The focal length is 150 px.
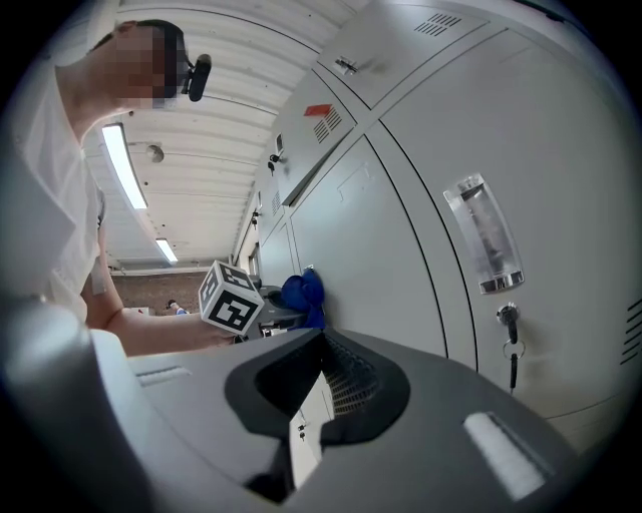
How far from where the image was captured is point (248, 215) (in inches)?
102.25

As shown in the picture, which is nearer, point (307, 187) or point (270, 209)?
point (307, 187)

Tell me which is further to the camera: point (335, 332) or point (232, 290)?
point (232, 290)

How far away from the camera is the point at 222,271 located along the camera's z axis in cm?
19.4

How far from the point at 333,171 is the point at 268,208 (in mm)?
362

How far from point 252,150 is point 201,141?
0.619m

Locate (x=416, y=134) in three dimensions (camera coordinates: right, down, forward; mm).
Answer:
(111, -142, 133)

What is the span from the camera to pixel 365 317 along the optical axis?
20.8cm

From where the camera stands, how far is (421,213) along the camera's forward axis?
144mm

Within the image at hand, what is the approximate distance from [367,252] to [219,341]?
10.72 inches

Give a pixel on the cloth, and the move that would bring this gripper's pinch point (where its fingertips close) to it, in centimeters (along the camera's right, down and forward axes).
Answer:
(303, 291), offset (-2.7, 1.1, 15.7)

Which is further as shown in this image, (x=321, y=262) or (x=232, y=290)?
(x=321, y=262)

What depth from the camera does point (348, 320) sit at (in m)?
0.235

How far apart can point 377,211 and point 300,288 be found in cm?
17.9

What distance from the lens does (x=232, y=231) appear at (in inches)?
127.95

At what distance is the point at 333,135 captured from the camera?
0.788 ft

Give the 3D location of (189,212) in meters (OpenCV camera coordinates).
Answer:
(-2.365, -0.749, 2.127)

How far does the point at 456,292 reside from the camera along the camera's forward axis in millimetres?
117
